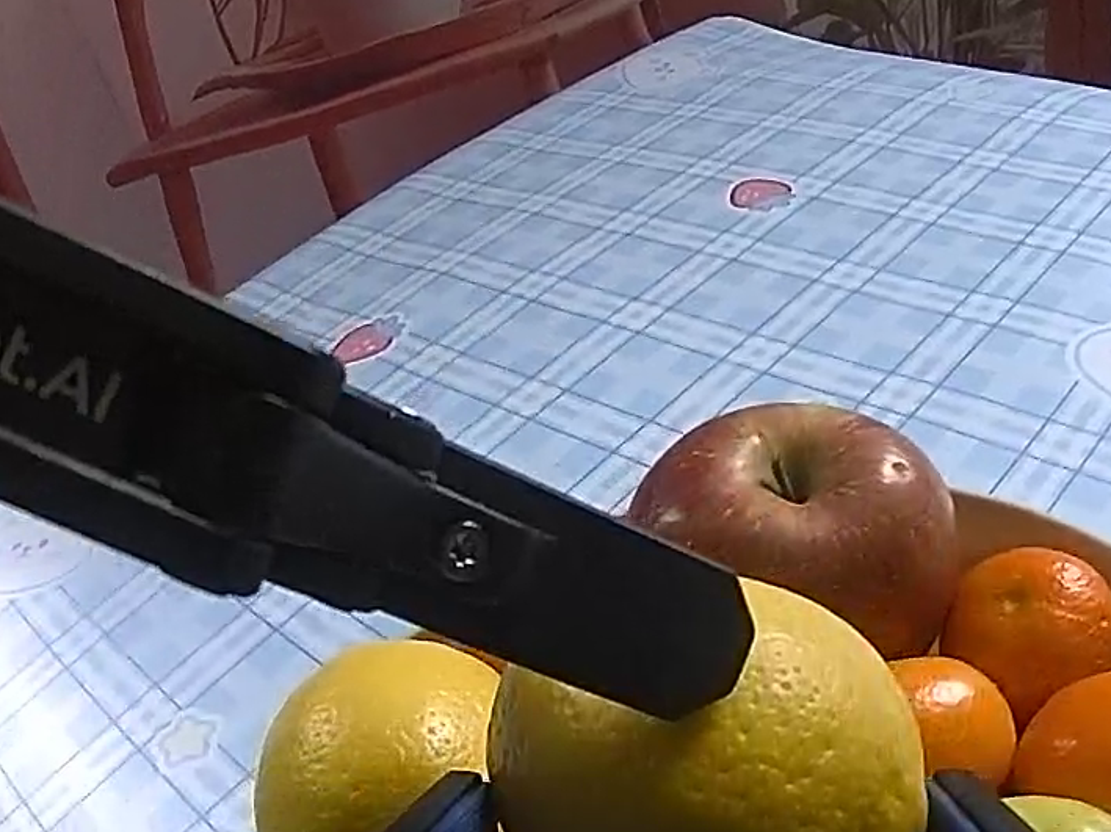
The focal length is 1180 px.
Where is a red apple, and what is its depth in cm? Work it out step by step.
Location: (817, 499)
Opposite edges: (685, 434), (957, 578)
Size in pixels = √((957 - 685)² + (578 - 434)²) = 308 px
Actual size ≈ 5.8 cm
Distance = focal length × actual size / size in pixels = 1180 × 5.8 / 308 = 22.2 cm
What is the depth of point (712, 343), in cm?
36.3
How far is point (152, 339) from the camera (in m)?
0.073
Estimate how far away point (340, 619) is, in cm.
29.8
